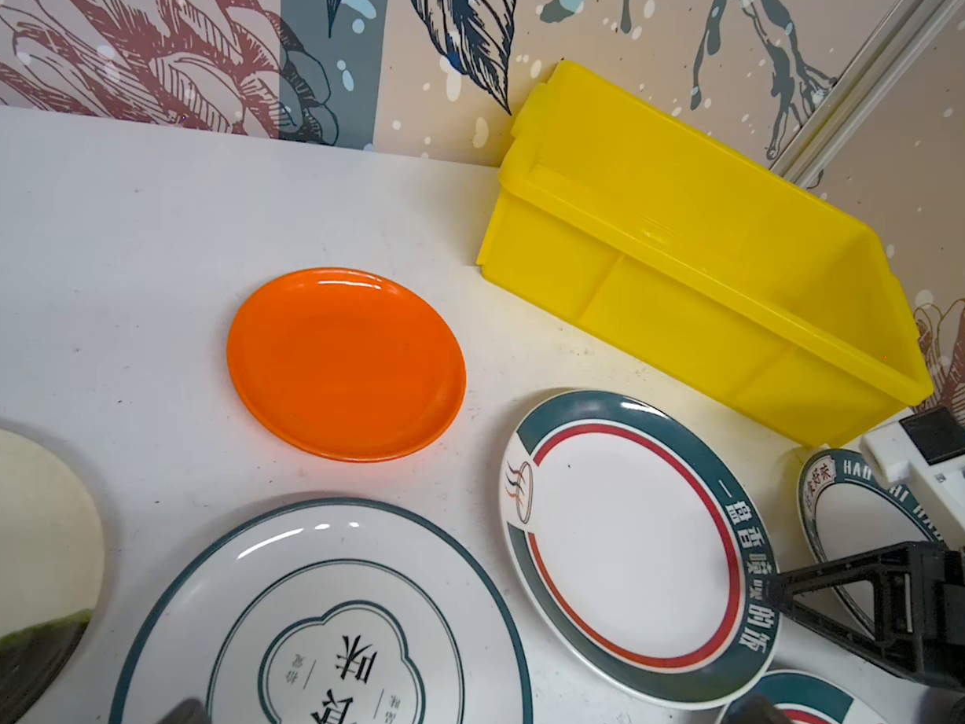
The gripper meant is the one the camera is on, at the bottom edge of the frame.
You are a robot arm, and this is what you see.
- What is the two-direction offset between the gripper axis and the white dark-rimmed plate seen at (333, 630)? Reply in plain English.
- To line the gripper up with the white dark-rimmed plate seen at (333, 630) in its own frame, it should move 6.7 centimetres to the left and 11.9 centimetres down.
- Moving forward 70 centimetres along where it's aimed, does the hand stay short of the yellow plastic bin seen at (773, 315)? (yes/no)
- No.
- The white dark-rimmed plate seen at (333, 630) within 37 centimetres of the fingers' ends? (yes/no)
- Yes.
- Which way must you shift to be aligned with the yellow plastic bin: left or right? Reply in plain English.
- The lateral correction needed for the yellow plastic bin is to the right.
